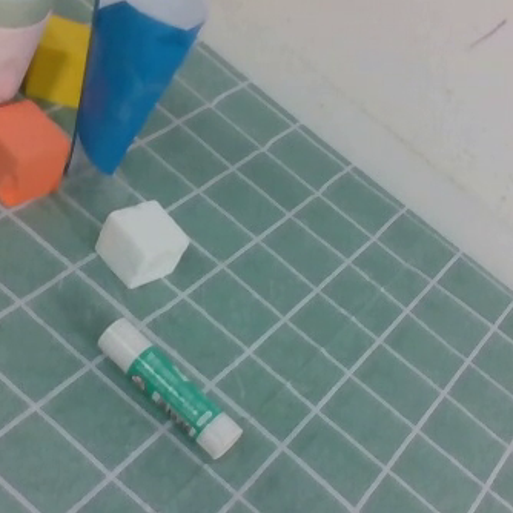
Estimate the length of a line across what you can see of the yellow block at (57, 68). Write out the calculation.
Physical size ≈ 4.7 cm
Edge pixels: (49, 100), (70, 21)
Size in pixels = √((70 − 49)² + (100 − 21)²) = 82 px
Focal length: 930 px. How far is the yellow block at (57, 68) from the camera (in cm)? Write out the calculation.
Depth = focal length × physical size / size in pixels = 930 × 4.7 / 82 = 53.3 cm
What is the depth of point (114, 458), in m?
0.437
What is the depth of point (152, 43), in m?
0.451
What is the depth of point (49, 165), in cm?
50.7
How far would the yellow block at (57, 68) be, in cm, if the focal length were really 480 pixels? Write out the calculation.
Depth = focal length × physical size / size in pixels = 480 × 4.7 / 82 = 27.5 cm
